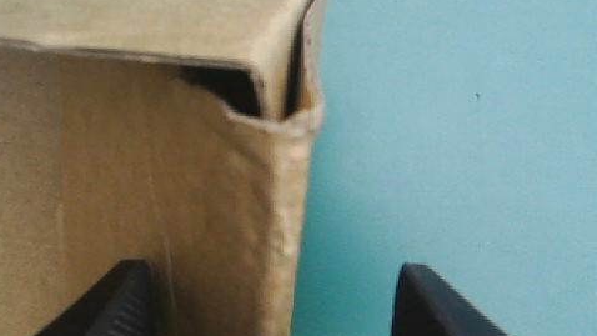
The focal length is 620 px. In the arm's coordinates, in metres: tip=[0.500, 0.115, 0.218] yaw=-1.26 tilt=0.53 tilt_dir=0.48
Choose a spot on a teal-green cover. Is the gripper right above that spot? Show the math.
Teal-green cover: at (492, 60)
Where the gripper would land: (297, 274)
Gap right in the image: about 0.077 m
Gap up in the image: about 0.088 m
Image right, in the arm's axes = (cos(yaw), sin(yaw)) = (cos(-1.26), sin(-1.26)) = (0.306, -0.952)
Image up, in the arm's axes = (-sin(yaw), cos(yaw)) = (0.952, 0.306)
Move = gap right * image right + gap up * image up = 0.077 * (0.306, -0.952) + 0.088 * (0.952, 0.306) = (0.107, -0.046) m
Goal = tip + move = (0.500, 0.115) + (0.107, -0.046) = (0.607, 0.069) m
Length of the move = sqrt(0.107^2 + (-0.046)^2) = 0.116 m
Lined up (within 0.02 m)? 0.116 >= 0.02, so no
